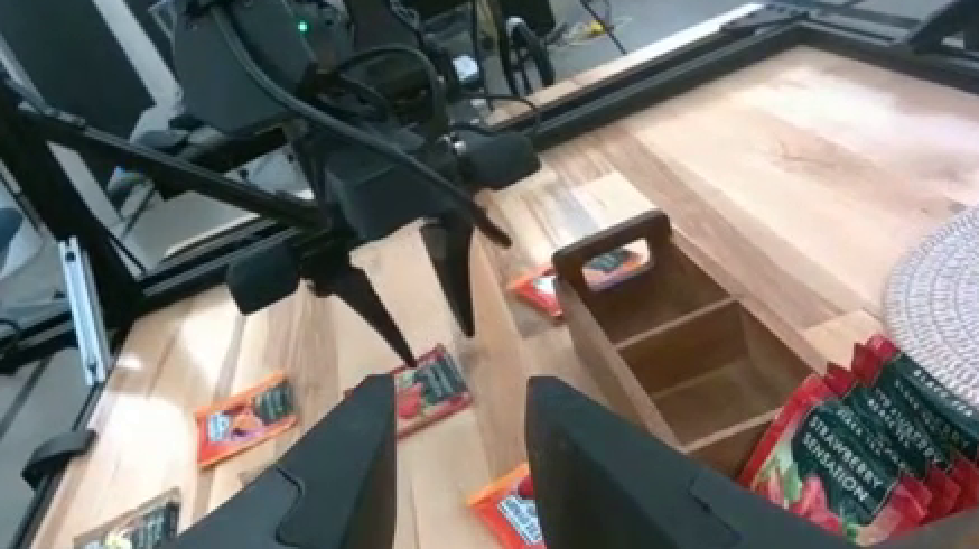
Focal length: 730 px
Query: Give the lateral move that would center the gripper on the red tea bag near [252, 415]. (Unit: inches) Return JSON. Positive means right.
Result: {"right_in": -4.3}
Query: Please report the distance between the fingertips and the red sachet near [809, 471]. (Unit: inches) Return JSON.
Result: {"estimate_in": 8.0}
Query: Project the fingertip-to-red tea bag near [252, 415] vector onto the approach axis: how long is it? (Unit: inches) Return JSON.
Result: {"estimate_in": 13.8}
